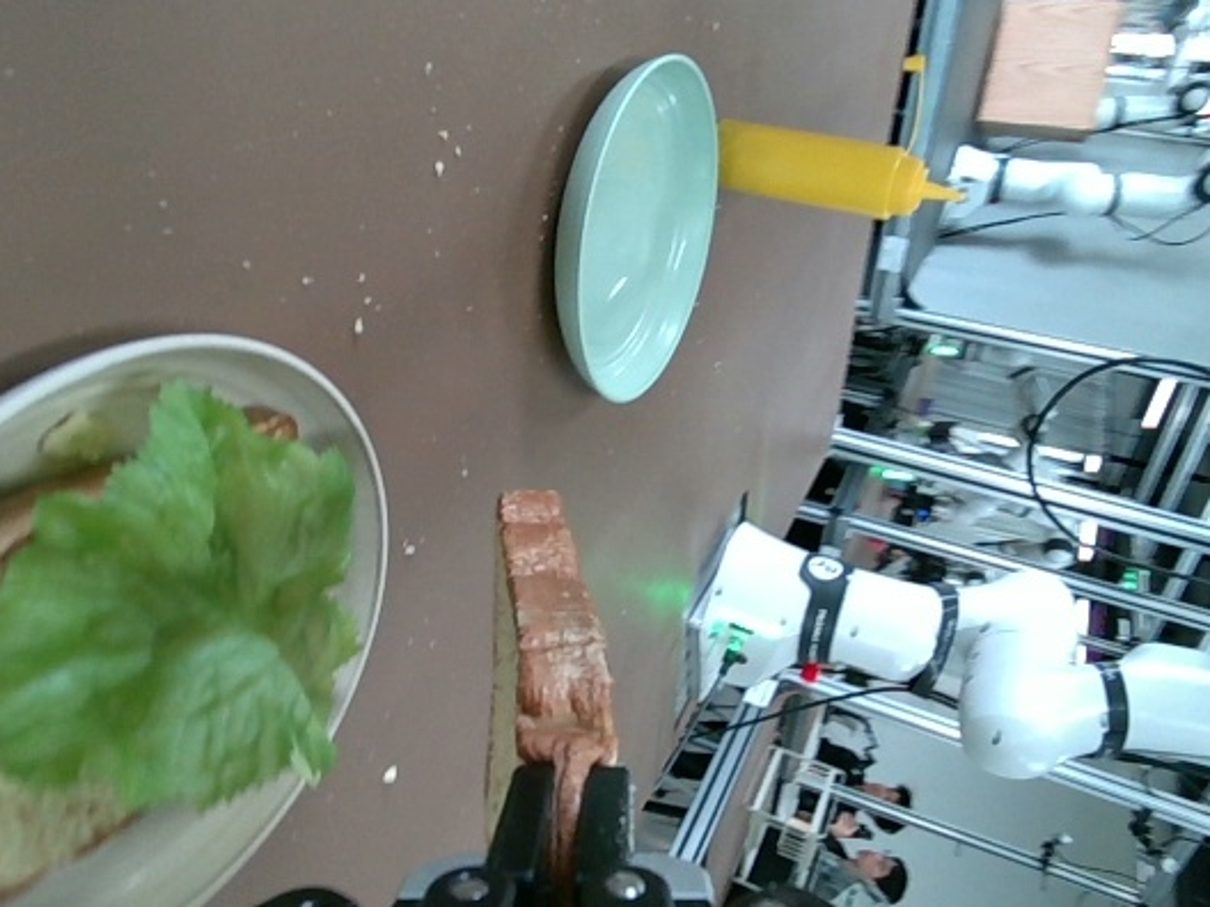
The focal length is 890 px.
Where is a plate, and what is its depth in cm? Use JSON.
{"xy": [640, 202], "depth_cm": 55.0}
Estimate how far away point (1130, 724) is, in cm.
96.6
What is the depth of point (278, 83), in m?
0.28
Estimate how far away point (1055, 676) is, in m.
0.96
